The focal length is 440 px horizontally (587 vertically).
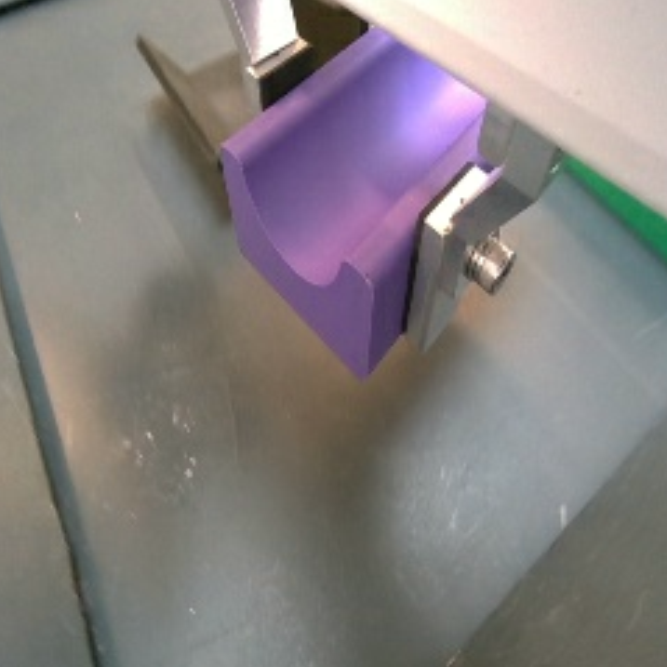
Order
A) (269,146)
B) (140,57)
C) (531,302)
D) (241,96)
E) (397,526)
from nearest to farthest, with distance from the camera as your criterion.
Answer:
1. (269,146)
2. (397,526)
3. (531,302)
4. (241,96)
5. (140,57)

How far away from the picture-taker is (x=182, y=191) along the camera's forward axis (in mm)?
276

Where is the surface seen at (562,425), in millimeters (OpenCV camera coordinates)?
(107, 32, 203)

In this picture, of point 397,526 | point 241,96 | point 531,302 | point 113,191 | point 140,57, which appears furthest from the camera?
point 140,57

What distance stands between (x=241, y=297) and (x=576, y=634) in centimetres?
18.4

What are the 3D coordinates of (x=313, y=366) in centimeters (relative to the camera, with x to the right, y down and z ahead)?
(-1.0, 1.3, 21.8)

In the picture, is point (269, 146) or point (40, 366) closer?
point (269, 146)

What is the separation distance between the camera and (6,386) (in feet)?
0.648

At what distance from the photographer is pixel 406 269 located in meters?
0.119

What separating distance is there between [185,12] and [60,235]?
0.676ft

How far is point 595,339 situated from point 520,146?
164mm

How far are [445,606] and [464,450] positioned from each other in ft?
0.170

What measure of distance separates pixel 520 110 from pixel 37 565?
0.192 metres

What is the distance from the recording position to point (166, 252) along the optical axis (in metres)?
0.252

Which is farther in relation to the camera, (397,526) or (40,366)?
(40,366)

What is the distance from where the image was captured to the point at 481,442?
0.199 m

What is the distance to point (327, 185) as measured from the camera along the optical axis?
5.83 inches

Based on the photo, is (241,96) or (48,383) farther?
(241,96)

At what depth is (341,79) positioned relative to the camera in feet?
0.483

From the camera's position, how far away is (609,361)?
21.8cm

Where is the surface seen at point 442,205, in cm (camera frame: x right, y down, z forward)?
(2.8, -2.5, 11.3)

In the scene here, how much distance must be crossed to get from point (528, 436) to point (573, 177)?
0.151 metres

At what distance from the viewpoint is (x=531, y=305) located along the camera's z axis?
0.234m
